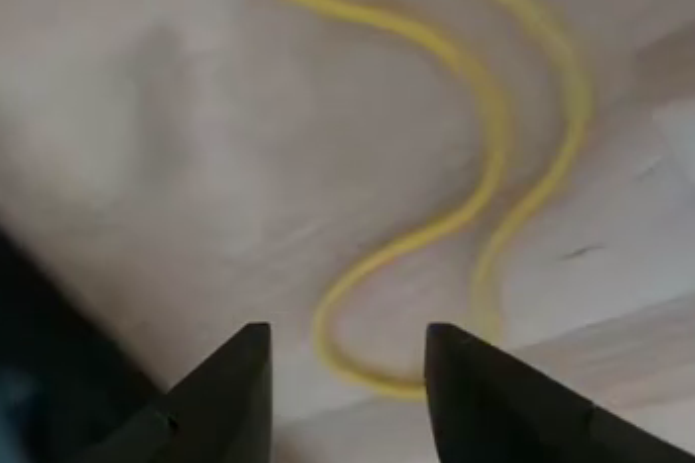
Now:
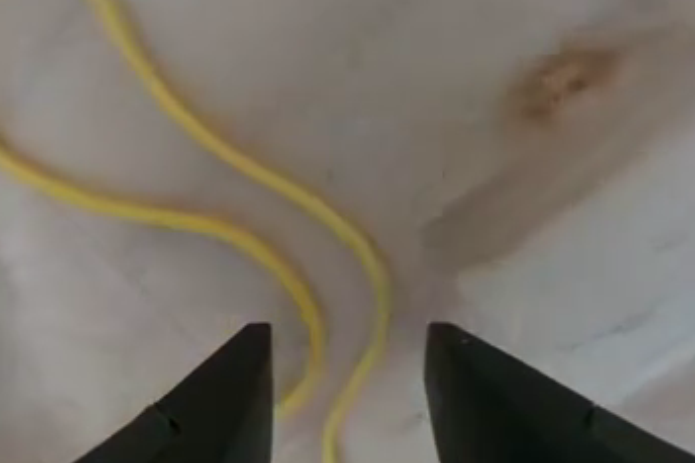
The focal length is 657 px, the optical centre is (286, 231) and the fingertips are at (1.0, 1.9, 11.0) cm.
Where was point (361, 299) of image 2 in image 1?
[553, 121]
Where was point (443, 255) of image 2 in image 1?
[654, 82]
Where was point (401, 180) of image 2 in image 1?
out of view
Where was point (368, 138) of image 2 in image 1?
out of view
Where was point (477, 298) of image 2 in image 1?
[677, 132]
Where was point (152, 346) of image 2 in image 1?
[315, 143]
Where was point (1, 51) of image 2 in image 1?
out of view
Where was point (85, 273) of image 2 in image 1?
[266, 68]
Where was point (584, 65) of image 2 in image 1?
out of view
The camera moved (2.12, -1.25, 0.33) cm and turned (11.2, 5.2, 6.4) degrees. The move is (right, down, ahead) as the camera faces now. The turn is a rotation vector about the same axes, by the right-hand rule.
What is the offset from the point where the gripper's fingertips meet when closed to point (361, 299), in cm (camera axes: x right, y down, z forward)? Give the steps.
Match in image 1: (553, 121)
Lens distortion: small
Corrected for the turn = (553, 121) rotated by (-11.2, -5.2, -6.4) degrees = (476, 227)
Disparity in x = 476 − 361 = 115 px
Pixels from centre = 476 − 286 = 190 px
Depth = (focal length × move right − pixels from centre × move ahead) / disparity = (657 × 2.12 − 190 × 0.33) / 115 = (1392.84 − 62.7) / 115 = 1330.14 / 115 = 11.6 cm
Right of the camera = (x − centre x) × depth / focal length = (361 − 286) × 11.6 / 657 = 1.3 cm
Down from the camera = (y − centre y) × depth / focal length = (299 − 231) × 11.6 / 657 = 1.2 cm
From the fingertips = (right, down, depth) − fingertips = (1.3, 1.2, 11.6) − (1.0, 1.9, 11.0) = (0.3, -0.7, 0.6) cm
Between the fingers? maybe
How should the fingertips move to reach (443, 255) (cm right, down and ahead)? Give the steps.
Match in image 1: (654, 82)
Lens distortion: small
Corrected for the turn = (654, 82) rotated by (-11.2, -5.2, -6.4) degrees = (560, 182)
Disparity in x = 560 − 443 = 117 px
Pixels from centre = 560 − 286 = 274 px
Depth = (focal length × move right − pixels from centre × move ahead) / disparity = (657 × 2.12 − 274 × 0.33) / 117 = (1392.84 − 90.42) / 117 = 1302.42 / 117 = 11.1 cm
Right of the camera = (x − centre x) × depth / focal length = (443 − 286) × 11.1 / 657 = 2.7 cm
Down from the camera = (y − centre y) × depth / focal length = (255 − 231) × 11.1 / 657 = 0.4 cm
From the fingertips = (right, down, depth) − fingertips = (2.7, 0.4, 11.1) − (1.0, 1.9, 11.0) = (1.7, -1.5, 0.1) cm
Between the fingers? maybe
